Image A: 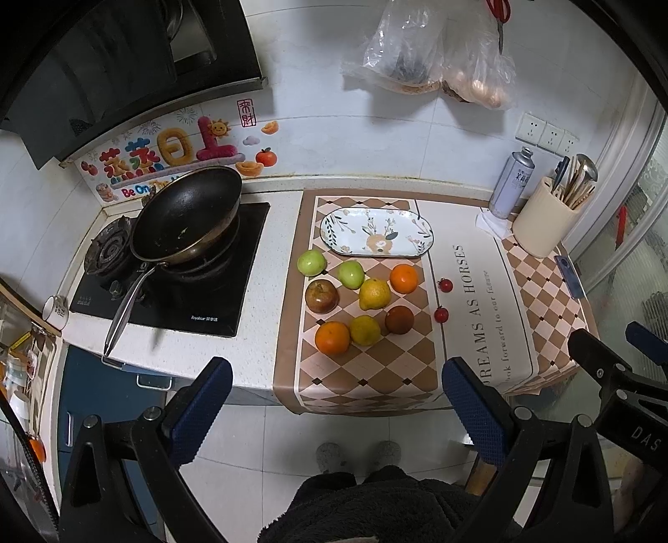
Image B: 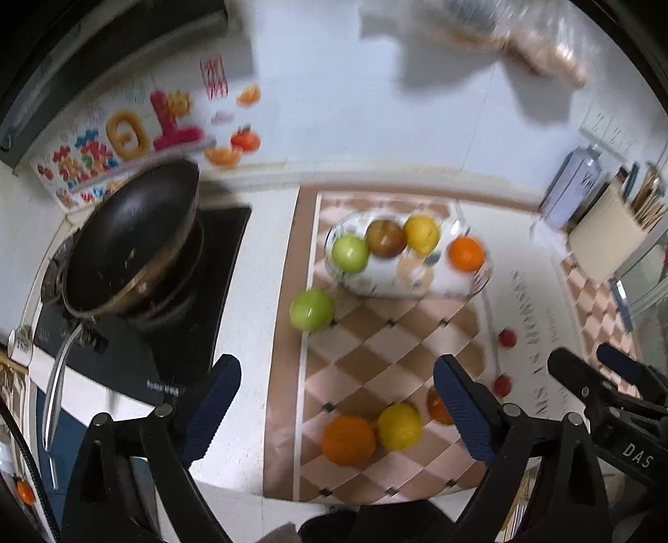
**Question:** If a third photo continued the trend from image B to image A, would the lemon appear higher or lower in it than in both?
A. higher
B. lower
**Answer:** A.

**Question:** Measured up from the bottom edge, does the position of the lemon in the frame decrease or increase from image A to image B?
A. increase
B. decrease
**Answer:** B.

